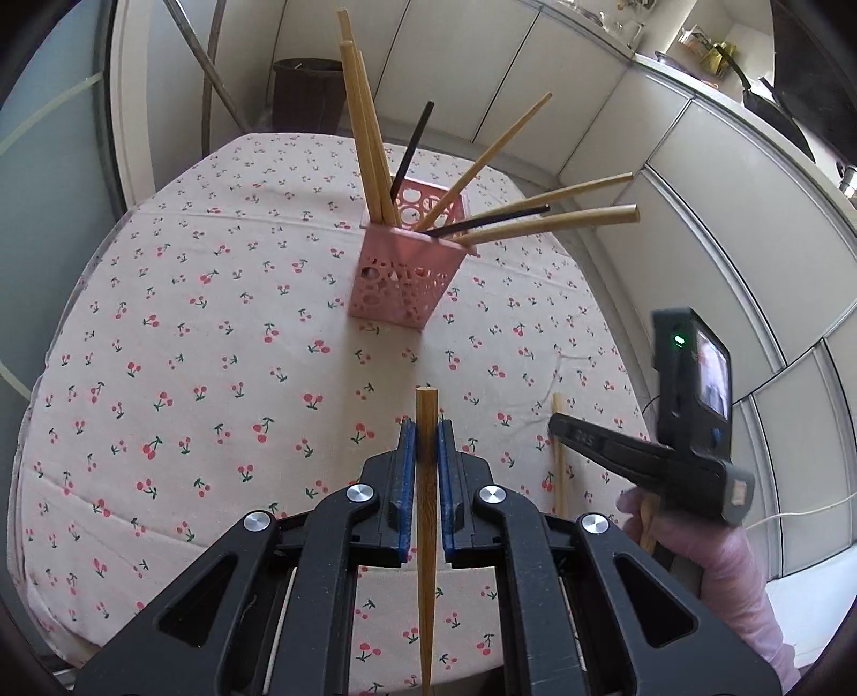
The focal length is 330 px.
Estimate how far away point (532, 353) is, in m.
0.317
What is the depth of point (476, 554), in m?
0.063
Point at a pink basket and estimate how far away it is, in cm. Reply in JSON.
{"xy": [406, 269], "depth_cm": 22.4}
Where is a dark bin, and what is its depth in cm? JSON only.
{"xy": [308, 85], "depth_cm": 62.8}
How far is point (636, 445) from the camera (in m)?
0.154
